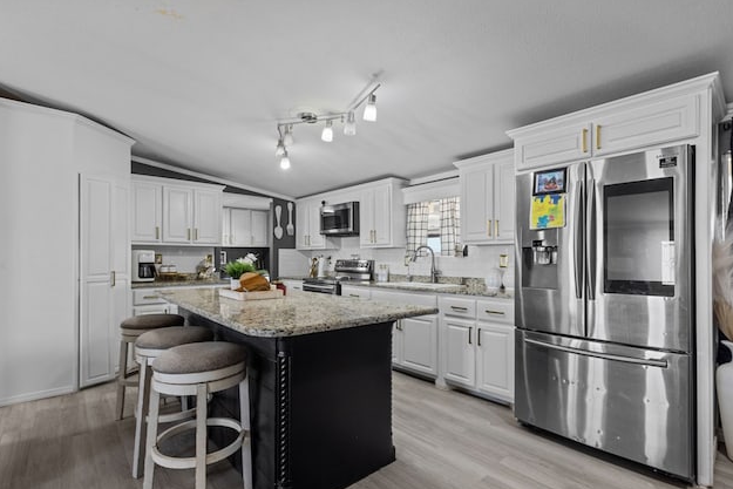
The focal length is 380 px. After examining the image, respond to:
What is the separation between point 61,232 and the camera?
3353mm

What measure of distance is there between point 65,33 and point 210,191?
303 cm

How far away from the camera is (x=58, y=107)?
341 centimetres

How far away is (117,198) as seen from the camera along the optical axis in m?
3.85

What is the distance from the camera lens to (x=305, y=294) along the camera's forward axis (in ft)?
9.47

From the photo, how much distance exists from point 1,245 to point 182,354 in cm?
256

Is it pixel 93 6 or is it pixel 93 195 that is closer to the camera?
pixel 93 6

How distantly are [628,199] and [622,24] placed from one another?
3.12 feet

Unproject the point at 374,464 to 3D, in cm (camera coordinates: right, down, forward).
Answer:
(5, 125, 213)

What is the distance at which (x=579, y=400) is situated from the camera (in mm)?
2354

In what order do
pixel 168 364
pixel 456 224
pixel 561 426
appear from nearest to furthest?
pixel 168 364 → pixel 561 426 → pixel 456 224

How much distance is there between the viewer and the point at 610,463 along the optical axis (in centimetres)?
223

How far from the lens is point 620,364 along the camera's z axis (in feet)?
7.20

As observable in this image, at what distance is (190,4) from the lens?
1.94m

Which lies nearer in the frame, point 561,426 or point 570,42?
point 570,42

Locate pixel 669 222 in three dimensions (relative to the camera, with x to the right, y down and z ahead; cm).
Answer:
(168, -12, 209)

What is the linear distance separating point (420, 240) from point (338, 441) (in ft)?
9.74

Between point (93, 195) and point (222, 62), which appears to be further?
point (93, 195)

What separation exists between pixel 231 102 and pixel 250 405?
233 centimetres

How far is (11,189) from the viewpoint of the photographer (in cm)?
314

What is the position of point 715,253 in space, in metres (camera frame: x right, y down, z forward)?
(2.26, 0.06, 2.43)

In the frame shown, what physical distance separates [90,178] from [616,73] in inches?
170

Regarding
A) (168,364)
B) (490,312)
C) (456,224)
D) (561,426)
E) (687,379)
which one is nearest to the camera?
(168,364)
